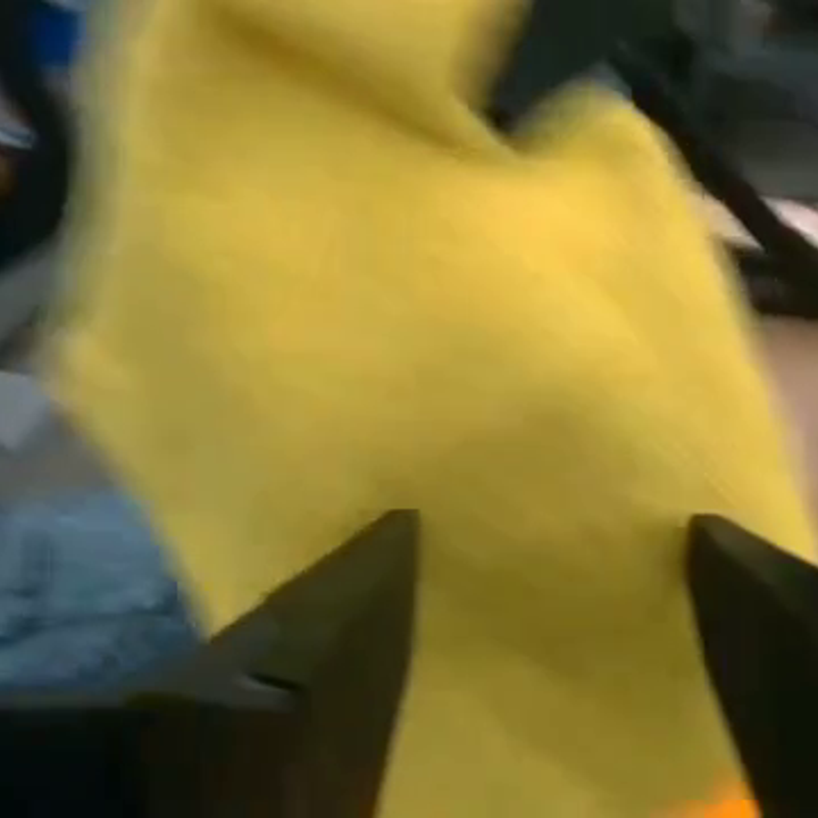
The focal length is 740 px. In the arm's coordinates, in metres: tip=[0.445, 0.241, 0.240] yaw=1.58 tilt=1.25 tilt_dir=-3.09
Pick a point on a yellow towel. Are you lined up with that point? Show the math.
Yellow towel: at (407, 316)
Where the gripper would land if lowered vertically: (562, 554)
Offset right in the picture: about -0.021 m
Offset up in the picture: about 0.021 m
Picture right, in the arm's axes = (cos(yaw), sin(yaw)) = (cos(1.58), sin(1.58)) = (-0.009, 1.000)
Picture up, in the arm's axes = (-sin(yaw), cos(yaw)) = (-1.000, -0.009)
Move = offset right * picture right + offset up * picture up = -0.021 * (-0.009, 1.000) + 0.021 * (-1.000, -0.009) = (-0.021, -0.021) m
Goal = tip + move = (0.445, 0.241) + (-0.021, -0.021) = (0.424, 0.220) m
Length of the move = sqrt((-0.021)^2 + (-0.021)^2) = 0.030 m
Lined up (within 0.02 m)? 0.030 >= 0.02, so no
